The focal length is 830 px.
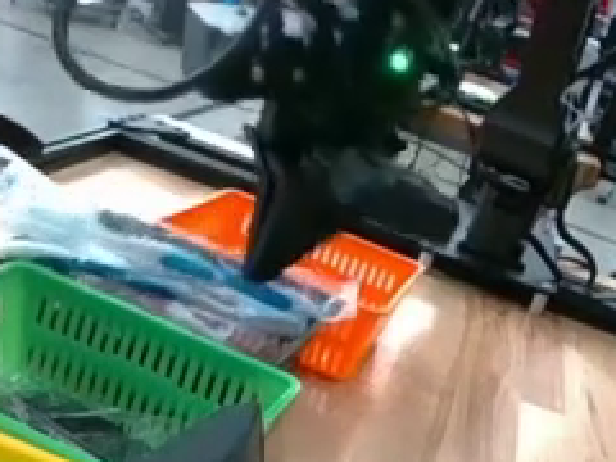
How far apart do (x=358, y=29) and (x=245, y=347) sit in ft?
0.544

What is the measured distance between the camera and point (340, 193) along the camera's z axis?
34.4 centimetres

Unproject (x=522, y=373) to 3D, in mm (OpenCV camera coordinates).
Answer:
(161, 107, 607)

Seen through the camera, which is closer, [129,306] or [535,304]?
[129,306]

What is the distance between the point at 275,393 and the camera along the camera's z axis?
1.222 ft

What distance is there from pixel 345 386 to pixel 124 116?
1.625 ft

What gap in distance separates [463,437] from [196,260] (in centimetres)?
19.2

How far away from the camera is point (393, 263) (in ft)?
1.925

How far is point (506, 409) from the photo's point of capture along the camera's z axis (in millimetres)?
541

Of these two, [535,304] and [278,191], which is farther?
[535,304]

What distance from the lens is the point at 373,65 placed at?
381 mm

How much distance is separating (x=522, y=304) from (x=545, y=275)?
0.119ft

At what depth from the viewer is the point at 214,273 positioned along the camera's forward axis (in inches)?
17.35

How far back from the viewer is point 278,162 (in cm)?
40.4

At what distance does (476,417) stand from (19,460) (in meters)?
0.318

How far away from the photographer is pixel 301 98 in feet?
1.254

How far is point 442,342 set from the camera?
626 mm

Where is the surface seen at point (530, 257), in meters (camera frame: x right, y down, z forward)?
(0.216, 0.027, 0.793)

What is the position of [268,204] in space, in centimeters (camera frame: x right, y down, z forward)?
(-1.9, -1.3, 43.1)

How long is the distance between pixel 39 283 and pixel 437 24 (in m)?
0.222
